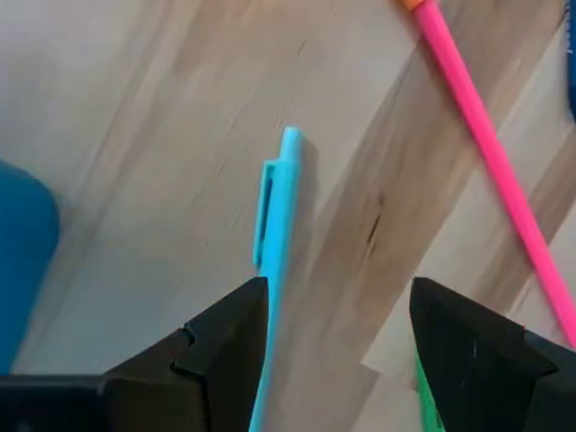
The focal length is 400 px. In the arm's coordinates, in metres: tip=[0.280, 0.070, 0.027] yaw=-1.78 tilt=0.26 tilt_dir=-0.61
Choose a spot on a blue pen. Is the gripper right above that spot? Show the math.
Blue pen: at (270, 249)
Spot straight below the gripper: (326, 267)
Error right in the picture ≈ -0.021 m
Error up in the picture ≈ 0.007 m
Picture right, in the arm's axes = (cos(yaw), sin(yaw)) = (cos(-1.78), sin(-1.78)) = (-0.208, -0.978)
Picture up, in the arm's axes = (-sin(yaw), cos(yaw)) = (0.978, -0.208)
Move = error right × picture right + error up × picture up = -0.021 × (-0.208, -0.978) + 0.007 × (0.978, -0.208) = (0.011, 0.019) m
New position = tip + move = (0.280, 0.070) + (0.011, 0.019) = (0.291, 0.089) m
Length of the move = √(0.011² + 0.019²) = 0.022 m
Lined up (within 0.02 m)? 0.022 ≥ 0.02, so no
